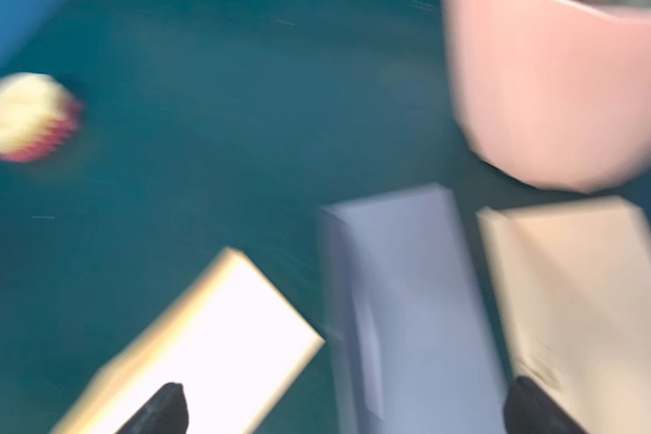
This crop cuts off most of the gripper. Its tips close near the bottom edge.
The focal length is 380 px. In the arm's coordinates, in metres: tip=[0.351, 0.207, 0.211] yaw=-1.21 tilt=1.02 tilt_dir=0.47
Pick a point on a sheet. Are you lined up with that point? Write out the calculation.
Sheet: pixel (202, 370)
Where the gripper would land if lowered vertically: (382, 426)
Offset right in the image ≈ -0.141 m
Offset up in the image ≈ 0.035 m
Image right, in the arm's axes = (cos(yaw), sin(yaw)) = (cos(-1.21), sin(-1.21)) = (0.353, -0.936)
Image up, in the arm's axes = (-sin(yaw), cos(yaw)) = (0.936, 0.353)
Move = offset right × image right + offset up × image up = -0.141 × (0.353, -0.936) + 0.035 × (0.936, 0.353) = (-0.017, 0.144) m
New position = tip + move = (0.351, 0.207) + (-0.017, 0.144) = (0.334, 0.351) m
Distance to move = √((-0.017)² + 0.144²) = 0.145 m
Lined up (within 0.02 m)? 0.145 ≥ 0.02, so no
